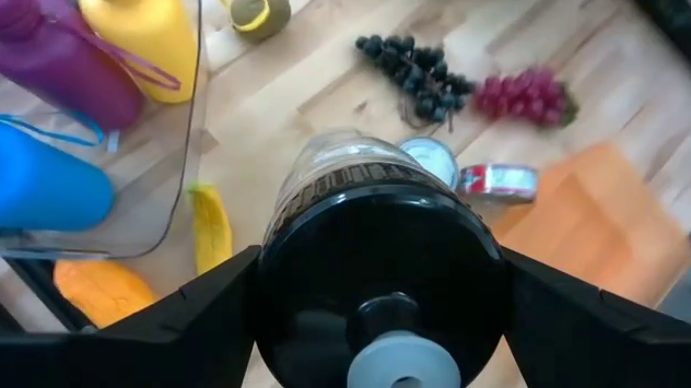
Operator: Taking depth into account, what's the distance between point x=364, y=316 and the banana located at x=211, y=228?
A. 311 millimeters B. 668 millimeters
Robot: A.
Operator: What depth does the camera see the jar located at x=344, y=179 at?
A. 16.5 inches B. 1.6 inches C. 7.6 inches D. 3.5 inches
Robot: D.
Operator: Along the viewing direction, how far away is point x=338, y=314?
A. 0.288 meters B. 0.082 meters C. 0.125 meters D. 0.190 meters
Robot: B.
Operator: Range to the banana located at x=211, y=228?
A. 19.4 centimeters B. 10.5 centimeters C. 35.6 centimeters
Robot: C.
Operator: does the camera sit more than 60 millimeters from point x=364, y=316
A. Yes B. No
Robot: A.
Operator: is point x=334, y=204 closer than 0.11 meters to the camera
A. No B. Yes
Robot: B.
